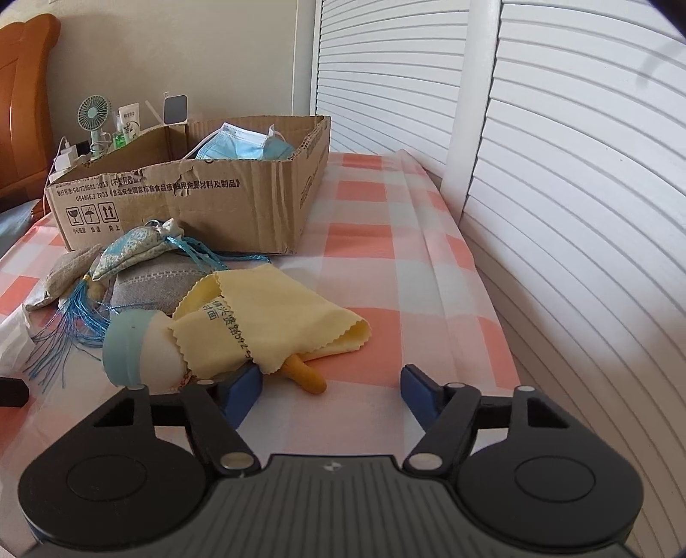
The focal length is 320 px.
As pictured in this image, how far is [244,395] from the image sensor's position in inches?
4.44

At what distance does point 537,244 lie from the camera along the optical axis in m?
0.28

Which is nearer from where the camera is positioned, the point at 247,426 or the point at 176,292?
the point at 247,426

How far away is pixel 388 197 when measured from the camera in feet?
1.13

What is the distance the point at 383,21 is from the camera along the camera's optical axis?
459 mm

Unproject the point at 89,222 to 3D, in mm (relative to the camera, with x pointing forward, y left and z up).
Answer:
(227, 224, 66)

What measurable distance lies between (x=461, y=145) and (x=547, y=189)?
136 millimetres

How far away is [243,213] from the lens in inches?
8.64

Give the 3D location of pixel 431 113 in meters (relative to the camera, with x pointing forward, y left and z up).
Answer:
(0.432, -0.157, 0.287)

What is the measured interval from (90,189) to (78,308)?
0.11 m

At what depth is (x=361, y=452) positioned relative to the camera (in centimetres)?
13.3

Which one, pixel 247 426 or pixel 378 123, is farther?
pixel 378 123

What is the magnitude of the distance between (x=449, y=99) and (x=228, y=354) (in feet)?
1.48

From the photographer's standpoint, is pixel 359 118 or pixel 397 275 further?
pixel 359 118

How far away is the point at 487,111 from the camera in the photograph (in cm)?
28.8

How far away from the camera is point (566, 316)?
25.2 centimetres

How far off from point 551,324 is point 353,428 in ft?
0.83

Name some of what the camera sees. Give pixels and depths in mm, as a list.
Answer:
- blue-and-white plush toy (137, 352): 125 mm
- yellow cloth (275, 318): 170 mm
